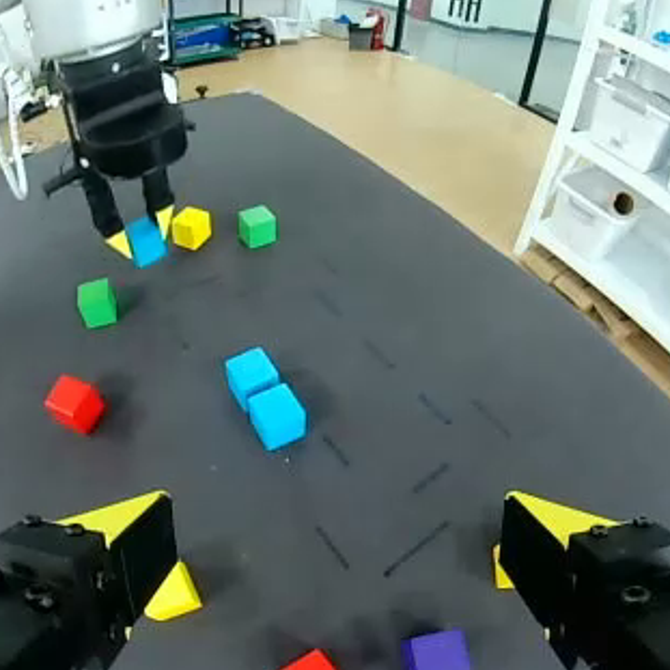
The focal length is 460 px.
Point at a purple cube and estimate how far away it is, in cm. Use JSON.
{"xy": [434, 658], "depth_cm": 20.2}
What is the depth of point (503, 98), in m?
3.076
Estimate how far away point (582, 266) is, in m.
1.477
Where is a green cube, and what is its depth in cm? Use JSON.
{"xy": [257, 220], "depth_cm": 44.4}
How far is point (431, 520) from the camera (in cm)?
29.0
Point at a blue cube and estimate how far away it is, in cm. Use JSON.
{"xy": [276, 410], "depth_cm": 30.2}
